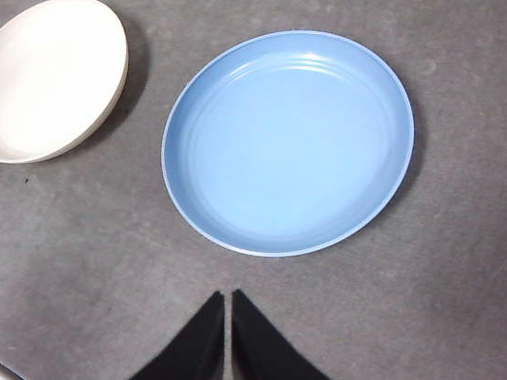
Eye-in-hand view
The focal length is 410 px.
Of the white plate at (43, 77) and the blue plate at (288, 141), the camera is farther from the white plate.
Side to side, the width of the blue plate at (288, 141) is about 0.199 m.
